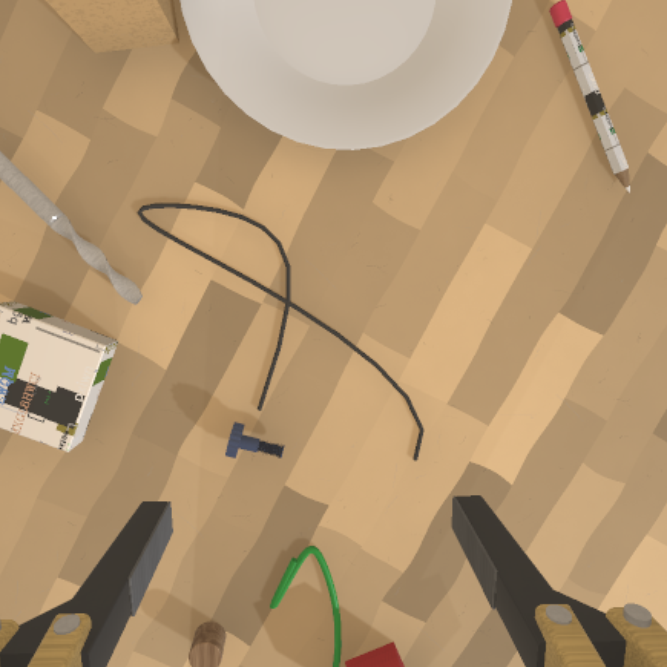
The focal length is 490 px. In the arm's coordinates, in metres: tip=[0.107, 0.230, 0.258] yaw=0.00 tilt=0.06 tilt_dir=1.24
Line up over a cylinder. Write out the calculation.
Cylinder: pixel (207, 647)
Where the gripper would land: (304, 367)
Offset right in the picture ~ -0.072 m
Offset up in the picture ~ -0.198 m
Picture right, in the arm's axes = (cos(yaw), sin(yaw)) = (cos(0.00), sin(0.00)) = (1.000, 0.000)
Picture up, in the arm's axes = (-sin(yaw), cos(yaw)) = (0.000, 1.000)
Move = offset right * picture right + offset up * picture up = -0.072 * (1.000, 0.000) + (-0.198) * (0.000, 1.000) = (-0.072, -0.198) m
Target = tip + move = (0.107, 0.230) + (-0.072, -0.198) = (0.035, 0.032) m
Distance to move = sqrt((-0.072)**2 + (-0.198)**2) = 0.211 m
Lined up to begin with (within 0.02 m)? 0.211 >= 0.02, so no
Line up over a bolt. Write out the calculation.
Bolt: pixel (249, 443)
Where the gripper would land: (304, 367)
Offset right in the picture ~ -0.039 m
Offset up in the picture ~ -0.050 m
Picture right, in the arm's axes = (cos(yaw), sin(yaw)) = (cos(0.00), sin(0.00)) = (1.000, 0.000)
Picture up, in the arm's axes = (-sin(yaw), cos(yaw)) = (0.000, 1.000)
Move = offset right * picture right + offset up * picture up = -0.039 * (1.000, 0.000) + (-0.050) * (0.000, 1.000) = (-0.039, -0.050) m
Target = tip + move = (0.107, 0.230) + (-0.039, -0.050) = (0.068, 0.180) m
Distance to move = sqrt((-0.039)**2 + (-0.050)**2) = 0.063 m
Lined up to begin with (within 0.02 m)? 0.063 >= 0.02, so no
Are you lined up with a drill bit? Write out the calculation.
Drill bit: pixel (57, 220)
Where the gripper would land: (304, 367)
Offset right in the picture ~ -0.162 m
Offset up in the picture ~ 0.104 m
Picture right, in the arm's axes = (cos(yaw), sin(yaw)) = (cos(0.00), sin(0.00)) = (1.000, 0.000)
Picture up, in the arm's axes = (-sin(yaw), cos(yaw)) = (0.000, 1.000)
Move = offset right * picture right + offset up * picture up = -0.162 * (1.000, 0.000) + 0.104 * (0.000, 1.000) = (-0.162, 0.104) m
Target = tip + move = (0.107, 0.230) + (-0.162, 0.104) = (-0.055, 0.334) m
Distance to move = sqrt((-0.162)**2 + 0.104**2) = 0.193 m
Lined up (within 0.02 m)? 0.193 >= 0.02, so no
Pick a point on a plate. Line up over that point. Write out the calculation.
Plate: pixel (345, 42)
Where the gripper would land: (304, 367)
Offset right in the picture ~ 0.030 m
Offset up in the picture ~ 0.217 m
Picture right, in the arm's axes = (cos(yaw), sin(yaw)) = (cos(0.00), sin(0.00)) = (1.000, 0.000)
Picture up, in the arm's axes = (-sin(yaw), cos(yaw)) = (0.000, 1.000)
Move = offset right * picture right + offset up * picture up = 0.030 * (1.000, 0.000) + 0.217 * (0.000, 1.000) = (0.030, 0.217) m
Target = tip + move = (0.107, 0.230) + (0.030, 0.217) = (0.137, 0.447) m
Distance to move = sqrt(0.030**2 + 0.217**2) = 0.219 m
Lined up to begin with (within 0.02 m)? 0.219 >= 0.02, so no
